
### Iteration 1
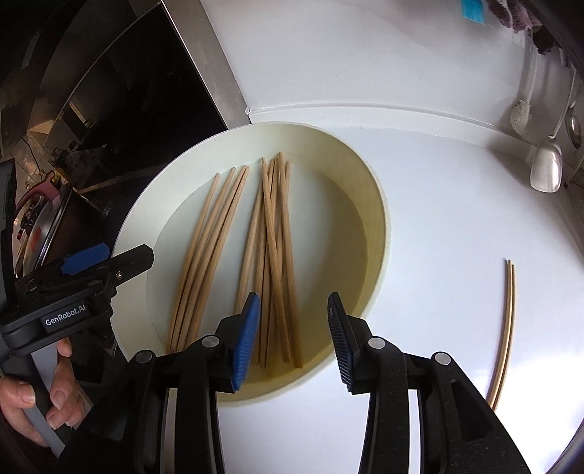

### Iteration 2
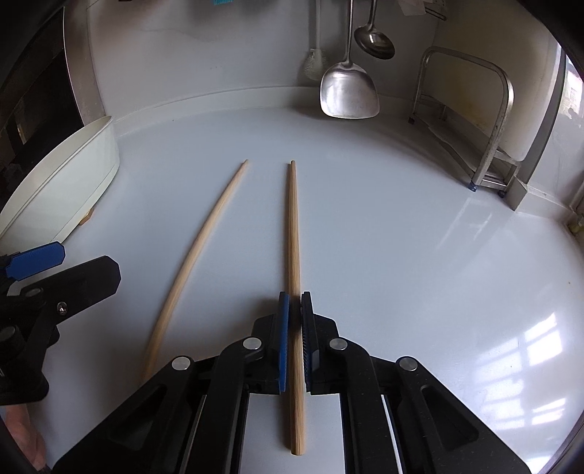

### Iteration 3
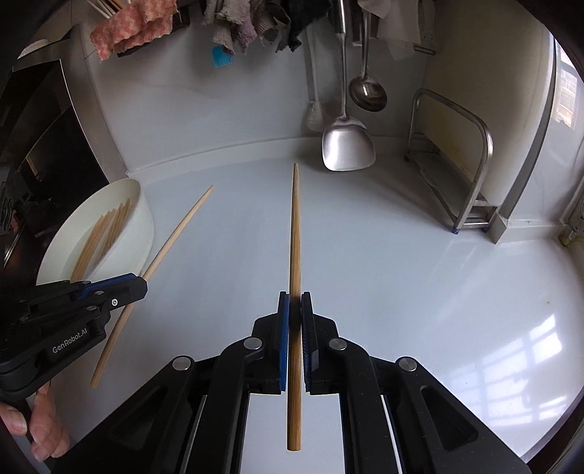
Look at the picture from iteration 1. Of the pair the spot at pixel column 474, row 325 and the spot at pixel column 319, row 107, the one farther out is the spot at pixel column 319, row 107.
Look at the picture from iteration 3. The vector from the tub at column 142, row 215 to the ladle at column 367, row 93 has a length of 15 inches.
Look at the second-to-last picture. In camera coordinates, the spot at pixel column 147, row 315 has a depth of 5 inches.
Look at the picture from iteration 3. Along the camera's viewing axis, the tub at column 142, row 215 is 11 inches out.
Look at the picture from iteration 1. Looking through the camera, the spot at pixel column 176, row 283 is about 9 inches away.
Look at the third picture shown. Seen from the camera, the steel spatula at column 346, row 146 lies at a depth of 13 inches.
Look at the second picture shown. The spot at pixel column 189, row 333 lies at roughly 5 inches from the camera.
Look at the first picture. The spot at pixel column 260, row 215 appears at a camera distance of 9 inches.
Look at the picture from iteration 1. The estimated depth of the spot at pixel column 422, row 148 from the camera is 11 inches.
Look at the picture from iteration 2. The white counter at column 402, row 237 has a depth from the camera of 6 inches.
